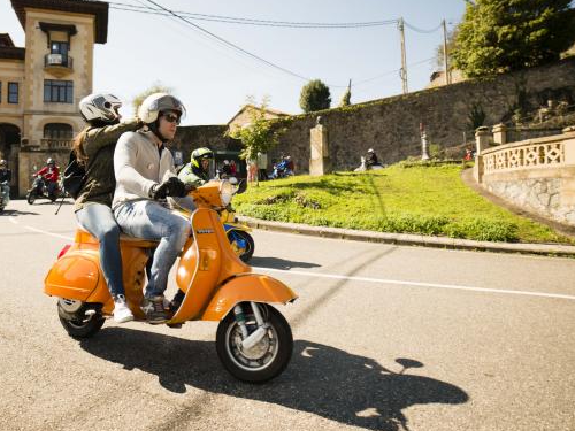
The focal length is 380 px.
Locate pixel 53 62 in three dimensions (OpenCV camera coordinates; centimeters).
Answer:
(-2190, -1430, 3298)

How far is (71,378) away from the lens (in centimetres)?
252

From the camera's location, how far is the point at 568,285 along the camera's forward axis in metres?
5.98

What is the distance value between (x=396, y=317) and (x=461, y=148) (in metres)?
26.4

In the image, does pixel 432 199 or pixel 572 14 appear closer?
pixel 432 199

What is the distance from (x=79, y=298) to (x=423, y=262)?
597 centimetres

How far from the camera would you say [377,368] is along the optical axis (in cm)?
299

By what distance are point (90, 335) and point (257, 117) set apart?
52.7 ft

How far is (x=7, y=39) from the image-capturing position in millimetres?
39950

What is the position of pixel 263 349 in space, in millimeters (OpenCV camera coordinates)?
(-178, 919, 2645)

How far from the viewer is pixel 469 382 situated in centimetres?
286

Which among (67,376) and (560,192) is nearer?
(67,376)

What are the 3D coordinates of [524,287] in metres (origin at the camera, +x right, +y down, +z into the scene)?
(3.15, 0.97, 5.71)

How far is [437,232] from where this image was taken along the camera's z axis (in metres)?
10.1

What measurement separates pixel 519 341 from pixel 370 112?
33.9m

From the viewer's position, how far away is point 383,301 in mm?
4733

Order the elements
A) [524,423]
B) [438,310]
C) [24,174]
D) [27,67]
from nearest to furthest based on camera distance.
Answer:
[524,423] < [438,310] < [24,174] < [27,67]

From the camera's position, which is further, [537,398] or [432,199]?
[432,199]

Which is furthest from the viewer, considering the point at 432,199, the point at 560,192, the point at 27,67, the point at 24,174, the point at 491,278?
the point at 27,67

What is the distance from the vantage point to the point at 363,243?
945cm

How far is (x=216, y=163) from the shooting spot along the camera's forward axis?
114ft

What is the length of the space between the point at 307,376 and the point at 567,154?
37.1ft

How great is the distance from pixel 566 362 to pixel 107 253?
3632mm
